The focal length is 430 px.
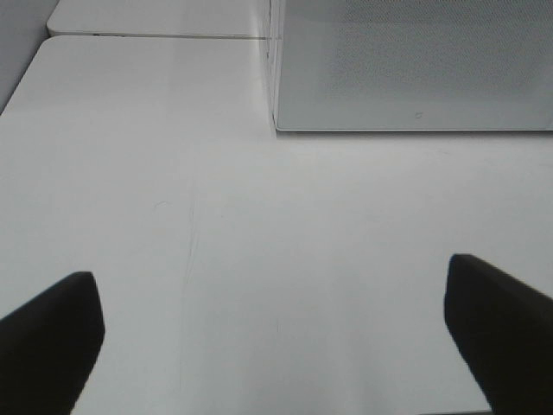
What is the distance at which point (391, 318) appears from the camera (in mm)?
390

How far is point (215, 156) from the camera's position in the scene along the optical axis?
51.9cm

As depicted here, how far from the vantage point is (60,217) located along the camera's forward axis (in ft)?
1.467

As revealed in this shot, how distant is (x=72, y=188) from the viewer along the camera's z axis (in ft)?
1.555

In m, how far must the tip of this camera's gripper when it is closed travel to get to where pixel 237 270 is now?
0.300

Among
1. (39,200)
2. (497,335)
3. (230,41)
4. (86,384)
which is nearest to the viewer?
(497,335)

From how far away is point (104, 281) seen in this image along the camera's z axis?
0.401 meters

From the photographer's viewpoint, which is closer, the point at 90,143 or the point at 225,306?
the point at 225,306

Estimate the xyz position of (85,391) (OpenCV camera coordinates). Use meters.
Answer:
(-0.148, 0.158, 0.337)

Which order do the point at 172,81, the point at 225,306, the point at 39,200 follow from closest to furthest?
the point at 225,306 → the point at 39,200 → the point at 172,81

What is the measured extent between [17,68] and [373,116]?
492 mm

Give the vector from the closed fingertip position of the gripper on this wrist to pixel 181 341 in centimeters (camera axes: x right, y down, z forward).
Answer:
(-7.9, 9.9, 24.6)

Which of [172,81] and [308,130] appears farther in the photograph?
[172,81]

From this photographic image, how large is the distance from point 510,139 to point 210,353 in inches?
18.21

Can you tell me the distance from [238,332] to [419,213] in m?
0.237

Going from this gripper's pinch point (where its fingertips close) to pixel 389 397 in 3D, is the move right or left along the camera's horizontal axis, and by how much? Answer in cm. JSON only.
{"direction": "right", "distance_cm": 9.2}

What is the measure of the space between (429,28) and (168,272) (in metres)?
0.357

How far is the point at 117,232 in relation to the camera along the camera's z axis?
43.8cm

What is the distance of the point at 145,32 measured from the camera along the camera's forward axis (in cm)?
70.2

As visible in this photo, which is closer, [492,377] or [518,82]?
[492,377]

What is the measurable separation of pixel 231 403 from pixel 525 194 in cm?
39.9

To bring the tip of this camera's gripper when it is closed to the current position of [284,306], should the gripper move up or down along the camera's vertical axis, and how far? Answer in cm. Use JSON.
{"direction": "down", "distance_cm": 7.7}

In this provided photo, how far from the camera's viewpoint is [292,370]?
35.5 centimetres

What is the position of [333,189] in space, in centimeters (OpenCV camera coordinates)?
(6.8, 0.1, 49.1)

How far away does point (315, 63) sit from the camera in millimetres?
457

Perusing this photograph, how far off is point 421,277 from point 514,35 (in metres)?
0.270

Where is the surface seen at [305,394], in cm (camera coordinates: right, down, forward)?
(2.4, 16.4, 34.3)
